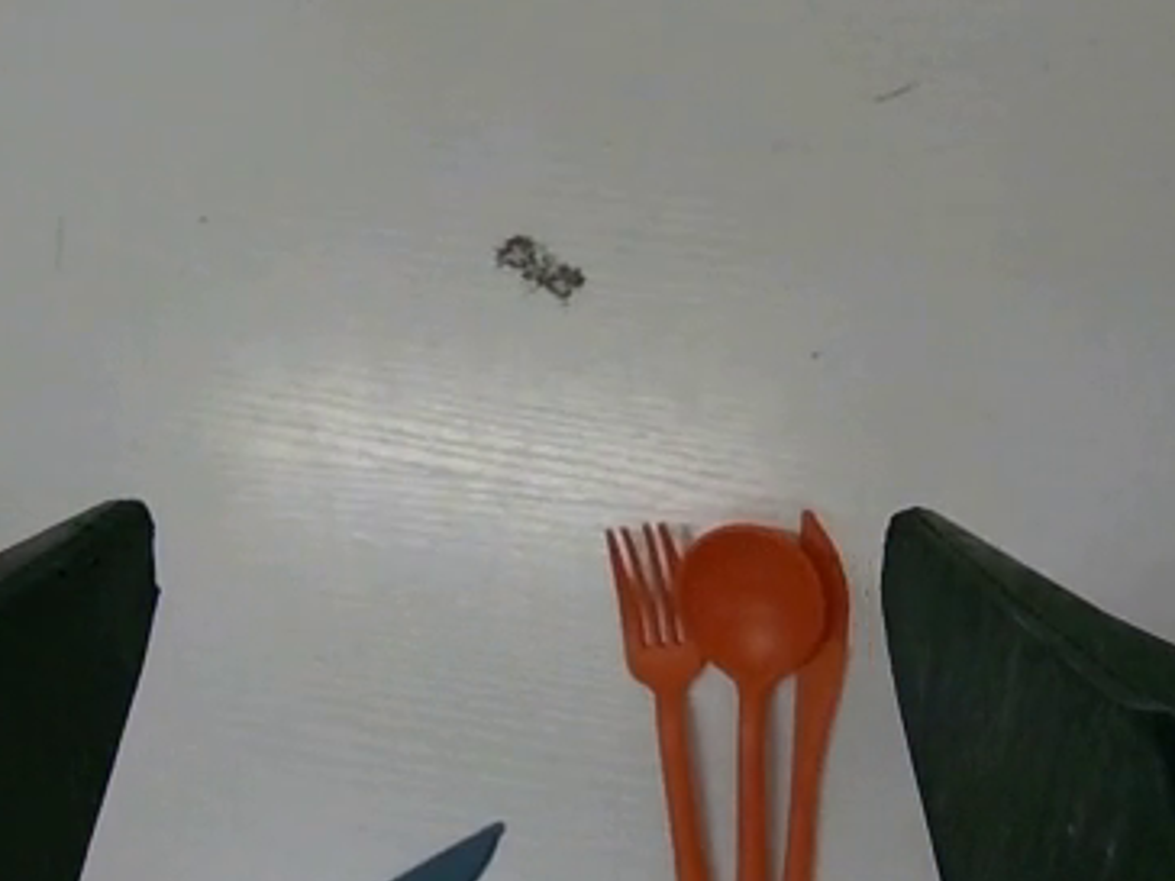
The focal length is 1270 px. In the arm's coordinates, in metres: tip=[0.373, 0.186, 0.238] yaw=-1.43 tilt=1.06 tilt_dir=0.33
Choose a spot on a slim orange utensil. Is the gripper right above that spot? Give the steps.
Slim orange utensil: at (666, 659)
Where the gripper would land: (784, 559)
Gap right in the image ≈ -0.035 m
Gap up in the image ≈ -0.028 m
Image right, in the arm's axes = (cos(yaw), sin(yaw)) = (cos(-1.43), sin(-1.43)) = (0.140, -0.990)
Image up, in the arm's axes = (-sin(yaw), cos(yaw)) = (0.990, 0.140)
Move = gap right · image right + gap up · image up = -0.035 · (0.140, -0.990) + (-0.028) · (0.990, 0.140) = (-0.033, 0.031) m
New position = tip + move = (0.373, 0.186) + (-0.033, 0.031) = (0.340, 0.217) m
Length of the move = √((-0.033)² + 0.031²) = 0.045 m
Lined up (within 0.02 m)? 0.045 ≥ 0.02, so no
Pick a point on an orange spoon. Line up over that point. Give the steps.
Orange spoon: at (750, 601)
Where the gripper would land: (784, 559)
Gap right in the image ≈ -0.010 m
Gap up in the image ≈ -0.012 m
Image right, in the arm's axes = (cos(yaw), sin(yaw)) = (cos(-1.43), sin(-1.43)) = (0.140, -0.990)
Image up, in the arm's axes = (-sin(yaw), cos(yaw)) = (0.990, 0.140)
Move = gap right · image right + gap up · image up = -0.010 · (0.140, -0.990) + (-0.012) · (0.990, 0.140) = (-0.013, 0.008) m
New position = tip + move = (0.373, 0.186) + (-0.013, 0.008) = (0.360, 0.194) m
Length of the move = √((-0.013)² + 0.008²) = 0.015 m
Already lined up (within 0.02 m)? 0.015 < 0.02, so yes
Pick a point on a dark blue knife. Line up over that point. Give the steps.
Dark blue knife: at (443, 876)
Where the gripper would land: (784, 559)
Gap right in the image ≈ -0.104 m
Gap up in the image ≈ -0.093 m
Image right, in the arm's axes = (cos(yaw), sin(yaw)) = (cos(-1.43), sin(-1.43)) = (0.140, -0.990)
Image up, in the arm's axes = (-sin(yaw), cos(yaw)) = (0.990, 0.140)
Move = gap right · image right + gap up · image up = -0.104 · (0.140, -0.990) + (-0.093) · (0.990, 0.140) = (-0.107, 0.090) m
New position = tip + move = (0.373, 0.186) + (-0.107, 0.090) = (0.266, 0.276) m
Length of the move = √((-0.107)² + 0.090²) = 0.140 m
Already lined up (within 0.02 m)? 0.140 ≥ 0.02, so no
